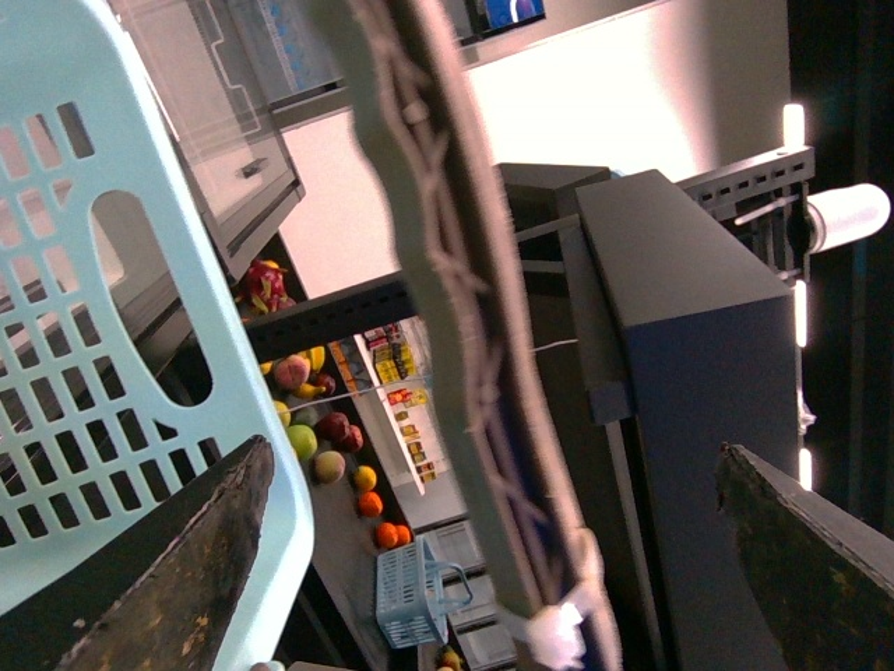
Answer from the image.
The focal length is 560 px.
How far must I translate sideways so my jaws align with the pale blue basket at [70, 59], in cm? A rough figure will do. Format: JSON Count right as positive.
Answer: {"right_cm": -18}
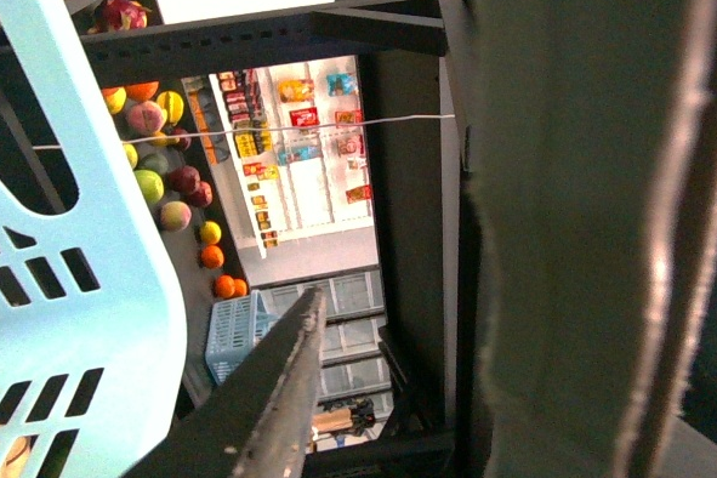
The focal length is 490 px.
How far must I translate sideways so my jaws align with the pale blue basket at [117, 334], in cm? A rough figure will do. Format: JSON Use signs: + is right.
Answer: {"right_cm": -13}
